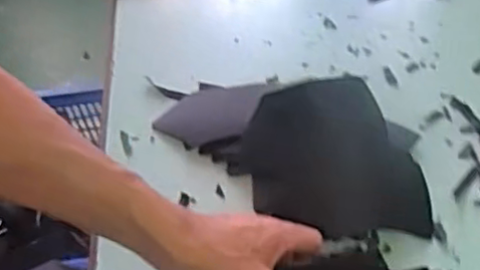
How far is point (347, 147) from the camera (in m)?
0.59
